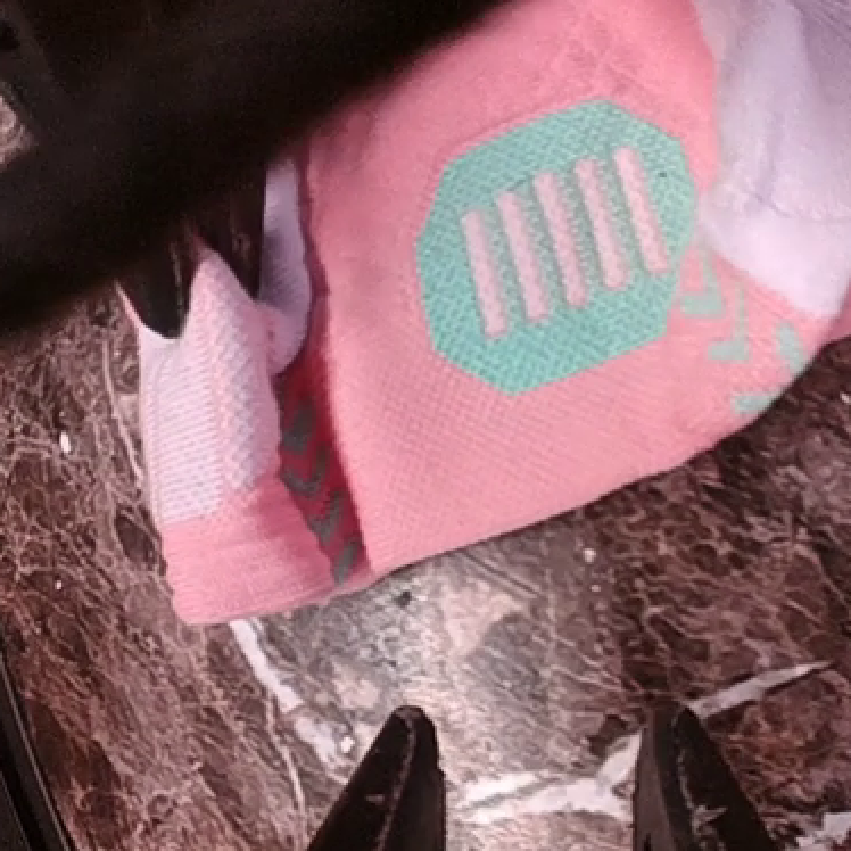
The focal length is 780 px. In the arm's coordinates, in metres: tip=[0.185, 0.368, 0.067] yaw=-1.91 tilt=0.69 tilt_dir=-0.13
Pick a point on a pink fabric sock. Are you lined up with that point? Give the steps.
Pink fabric sock: at (581, 244)
Spot straight below the gripper: (597, 663)
Offset right in the picture ≈ -0.002 m
Offset up in the picture ≈ 0.071 m
Picture right, in the arm's axes = (cos(yaw), sin(yaw)) = (cos(-1.91), sin(-1.91)) = (-0.333, -0.943)
Picture up, in the arm's axes = (-sin(yaw), cos(yaw)) = (0.943, -0.333)
Move = offset right * picture right + offset up * picture up = -0.002 * (-0.333, -0.943) + 0.071 * (0.943, -0.333) = (0.068, -0.022) m
Target = tip + move = (0.185, 0.368) + (0.068, -0.022) = (0.253, 0.346) m
Distance to move = sqrt(0.068^2 + (-0.022)^2) = 0.071 m
Lined up (within 0.02 m)? 0.071 >= 0.02, so no
